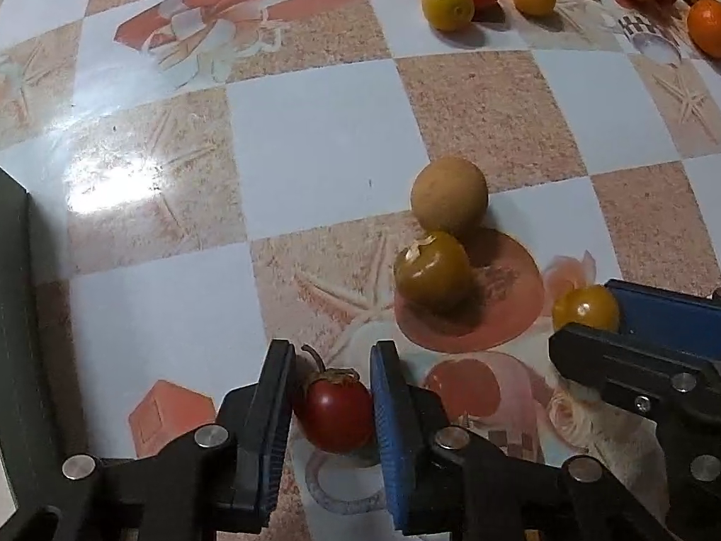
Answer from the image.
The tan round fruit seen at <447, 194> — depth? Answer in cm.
12.4
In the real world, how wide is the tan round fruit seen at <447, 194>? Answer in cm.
2.4
